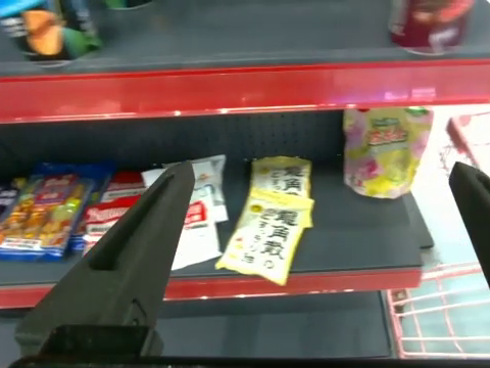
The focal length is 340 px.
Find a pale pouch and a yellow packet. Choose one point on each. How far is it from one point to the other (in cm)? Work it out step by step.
Pale pouch: at (387, 148), depth: about 66.0 cm
Yellow packet: at (275, 221), depth: about 65.5 cm
Offset across the image: about 26.1 cm
Depth offset = 66.0 - 65.5 = 0.5 cm
Distance = sqrt(offset across the image^2 + depth offset^2) = sqrt(26.1^2 + 0.5^2) = 26.1 cm
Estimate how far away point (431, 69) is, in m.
0.29
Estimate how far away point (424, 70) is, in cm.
29.4
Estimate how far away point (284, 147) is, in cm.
77.1
